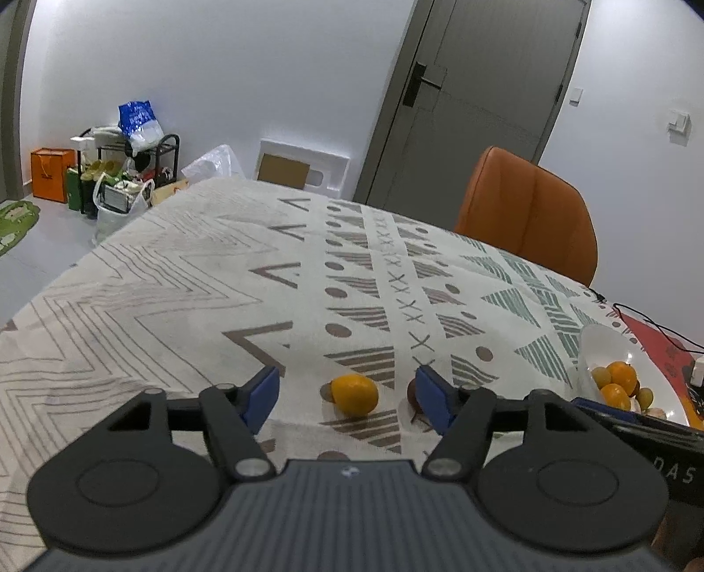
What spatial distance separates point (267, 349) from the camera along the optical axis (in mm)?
196

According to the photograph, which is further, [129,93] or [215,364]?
[129,93]

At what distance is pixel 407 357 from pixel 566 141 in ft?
5.425

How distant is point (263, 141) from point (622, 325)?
1.585 m

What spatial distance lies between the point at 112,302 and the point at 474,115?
1.677 meters

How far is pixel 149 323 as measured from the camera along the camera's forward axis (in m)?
0.183

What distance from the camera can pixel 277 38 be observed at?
117.4cm

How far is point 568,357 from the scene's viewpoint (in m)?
0.287

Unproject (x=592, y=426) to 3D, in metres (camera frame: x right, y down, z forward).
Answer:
(0.067, 0.037, 0.067)

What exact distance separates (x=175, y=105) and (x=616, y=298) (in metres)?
2.169

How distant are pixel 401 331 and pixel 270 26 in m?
1.630

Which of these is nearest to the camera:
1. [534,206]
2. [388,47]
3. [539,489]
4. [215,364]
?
[539,489]

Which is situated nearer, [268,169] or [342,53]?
[342,53]

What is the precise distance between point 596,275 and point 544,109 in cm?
95.0

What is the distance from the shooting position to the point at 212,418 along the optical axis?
0.252ft

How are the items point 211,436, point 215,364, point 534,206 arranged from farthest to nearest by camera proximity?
1. point 534,206
2. point 215,364
3. point 211,436

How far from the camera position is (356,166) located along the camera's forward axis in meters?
1.550

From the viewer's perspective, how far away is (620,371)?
0.784ft

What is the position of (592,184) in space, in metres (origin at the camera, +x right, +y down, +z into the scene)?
(1.039, -0.471, 1.058)

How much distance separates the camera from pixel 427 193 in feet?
5.296

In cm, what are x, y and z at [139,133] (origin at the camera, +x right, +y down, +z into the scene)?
(-104.1, -79.4, 123.4)

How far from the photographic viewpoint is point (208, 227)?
30.2 centimetres

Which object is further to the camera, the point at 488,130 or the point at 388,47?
the point at 488,130
